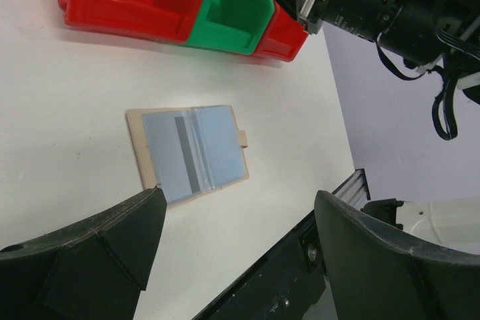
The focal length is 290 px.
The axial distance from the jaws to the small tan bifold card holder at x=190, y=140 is 0.145 m.
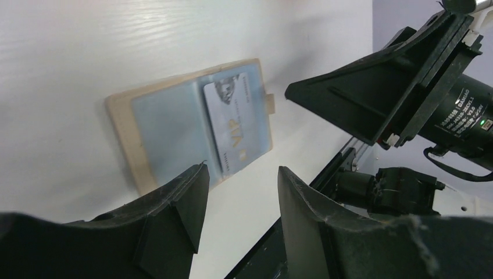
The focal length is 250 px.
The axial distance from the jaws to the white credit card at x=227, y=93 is 0.100 m.
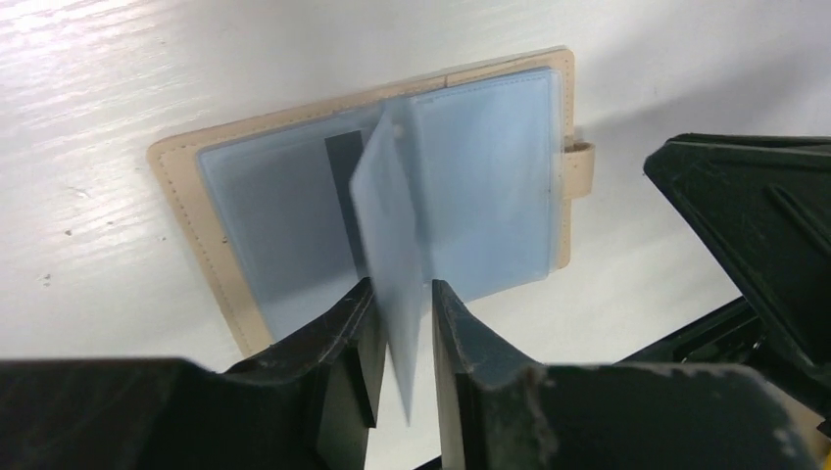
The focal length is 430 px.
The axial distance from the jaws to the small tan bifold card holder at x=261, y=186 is 0.026 m.
